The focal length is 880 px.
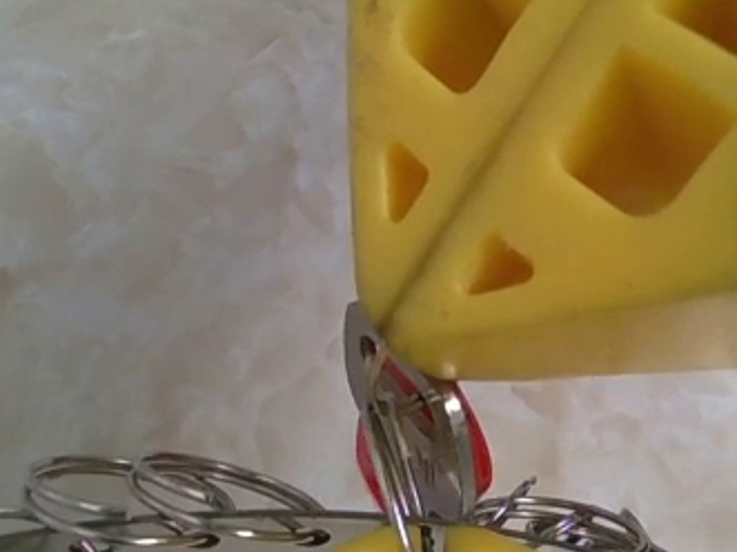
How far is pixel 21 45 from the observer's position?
39.2 centimetres

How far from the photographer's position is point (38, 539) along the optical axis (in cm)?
25.3

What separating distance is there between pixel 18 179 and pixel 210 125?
0.254 ft

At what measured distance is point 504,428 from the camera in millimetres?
288

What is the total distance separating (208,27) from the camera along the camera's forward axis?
41.3cm

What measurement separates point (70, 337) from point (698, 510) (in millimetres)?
212

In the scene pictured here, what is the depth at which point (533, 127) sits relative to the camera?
67 millimetres

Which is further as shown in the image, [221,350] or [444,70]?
[221,350]

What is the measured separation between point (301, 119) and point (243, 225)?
6.7 centimetres

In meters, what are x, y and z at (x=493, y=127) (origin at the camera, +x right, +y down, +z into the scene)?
(0.010, -0.012, 0.069)

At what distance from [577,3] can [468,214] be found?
0.018 meters

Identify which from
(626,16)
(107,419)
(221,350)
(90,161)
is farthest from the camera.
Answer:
(90,161)

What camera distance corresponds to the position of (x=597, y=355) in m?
0.076

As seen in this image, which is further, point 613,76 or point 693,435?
point 693,435

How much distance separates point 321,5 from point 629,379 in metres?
0.242

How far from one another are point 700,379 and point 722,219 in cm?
26.9

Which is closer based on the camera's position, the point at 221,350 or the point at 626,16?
the point at 626,16

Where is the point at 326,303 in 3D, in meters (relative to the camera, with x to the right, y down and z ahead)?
(-0.015, 0.010, 0.316)

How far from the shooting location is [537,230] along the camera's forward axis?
6.7 cm

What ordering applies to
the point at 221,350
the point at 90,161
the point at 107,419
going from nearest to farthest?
the point at 107,419
the point at 221,350
the point at 90,161

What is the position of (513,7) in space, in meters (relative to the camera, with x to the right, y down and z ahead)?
(0.012, -0.022, 0.072)

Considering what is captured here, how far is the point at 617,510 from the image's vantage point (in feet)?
0.891

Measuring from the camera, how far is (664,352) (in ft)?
0.243
